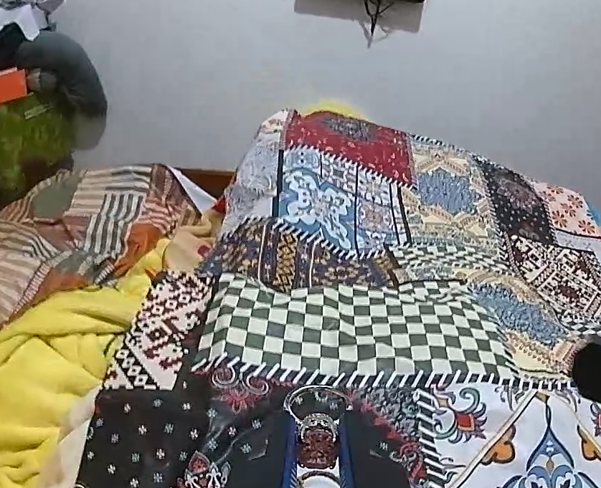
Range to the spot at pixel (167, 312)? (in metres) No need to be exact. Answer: 0.39 metres
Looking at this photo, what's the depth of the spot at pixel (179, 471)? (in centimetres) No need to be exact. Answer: 25 centimetres
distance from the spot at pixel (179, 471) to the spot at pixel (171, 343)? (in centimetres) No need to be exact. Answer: 12 centimetres
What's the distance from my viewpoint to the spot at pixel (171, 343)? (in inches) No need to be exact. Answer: 13 inches
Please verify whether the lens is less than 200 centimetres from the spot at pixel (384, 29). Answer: yes
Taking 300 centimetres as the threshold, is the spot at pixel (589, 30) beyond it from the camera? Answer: no
